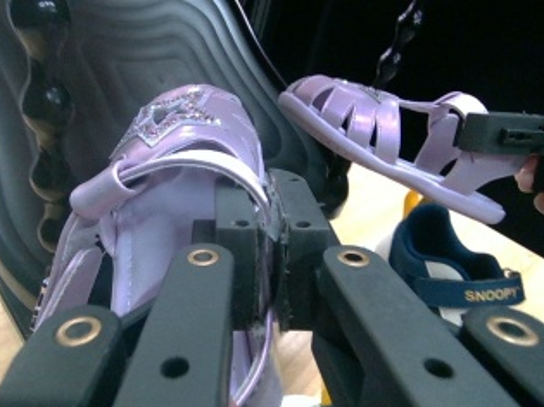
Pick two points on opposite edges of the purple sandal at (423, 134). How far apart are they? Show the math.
Physical span ~ 14.6 cm
Opposite edges: (308, 77), (507, 175)
Apparent span = sqrt((507 - 308)**2 + (175 - 77)**2) = 222 px
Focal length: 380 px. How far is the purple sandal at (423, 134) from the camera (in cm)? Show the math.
Depth = focal length * physical span / apparent span = 380 * 14.6 / 222 = 25.0 cm
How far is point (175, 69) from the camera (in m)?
0.299
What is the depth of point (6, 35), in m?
0.233
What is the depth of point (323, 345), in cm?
7.9
